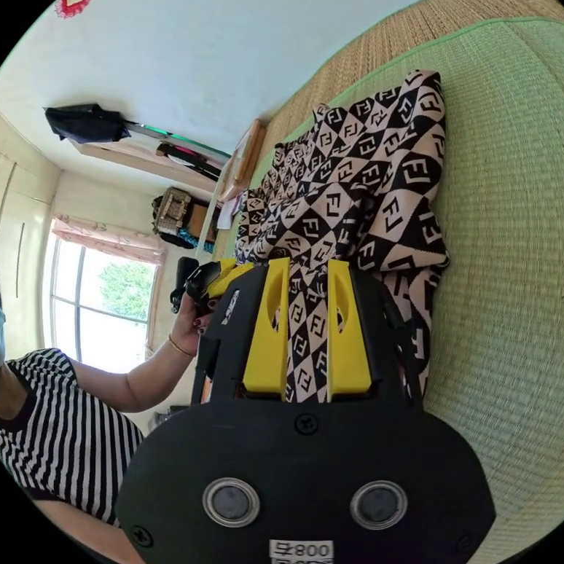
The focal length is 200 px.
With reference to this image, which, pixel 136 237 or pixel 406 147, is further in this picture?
pixel 136 237

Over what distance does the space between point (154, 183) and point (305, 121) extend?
2.15m

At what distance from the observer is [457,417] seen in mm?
80

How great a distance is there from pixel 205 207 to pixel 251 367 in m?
2.44

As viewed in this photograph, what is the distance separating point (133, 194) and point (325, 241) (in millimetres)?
3069

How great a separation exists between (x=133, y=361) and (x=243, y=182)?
3317 mm

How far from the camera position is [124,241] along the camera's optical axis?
2253 mm

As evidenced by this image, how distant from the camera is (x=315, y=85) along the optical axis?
1.177ft

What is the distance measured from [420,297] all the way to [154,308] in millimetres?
3198

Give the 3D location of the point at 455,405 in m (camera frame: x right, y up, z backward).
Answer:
(0.103, -0.080, -0.084)

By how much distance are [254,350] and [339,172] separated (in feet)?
0.68

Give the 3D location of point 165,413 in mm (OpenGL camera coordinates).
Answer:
(-1836, -2012, -2534)

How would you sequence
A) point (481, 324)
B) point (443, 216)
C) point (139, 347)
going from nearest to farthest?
point (481, 324), point (443, 216), point (139, 347)

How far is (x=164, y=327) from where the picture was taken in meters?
2.73

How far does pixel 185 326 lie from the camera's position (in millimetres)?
329

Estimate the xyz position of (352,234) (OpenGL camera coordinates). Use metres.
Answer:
(0.061, 0.041, -0.167)

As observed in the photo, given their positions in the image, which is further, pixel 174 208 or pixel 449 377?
pixel 174 208

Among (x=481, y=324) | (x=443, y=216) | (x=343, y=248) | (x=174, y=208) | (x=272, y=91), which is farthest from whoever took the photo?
(x=174, y=208)

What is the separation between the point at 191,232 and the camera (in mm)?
2080

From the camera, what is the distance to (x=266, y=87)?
0.48 m

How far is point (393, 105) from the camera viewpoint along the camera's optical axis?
0.14 m

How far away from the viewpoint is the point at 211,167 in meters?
1.03

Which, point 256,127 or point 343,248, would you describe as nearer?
point 343,248
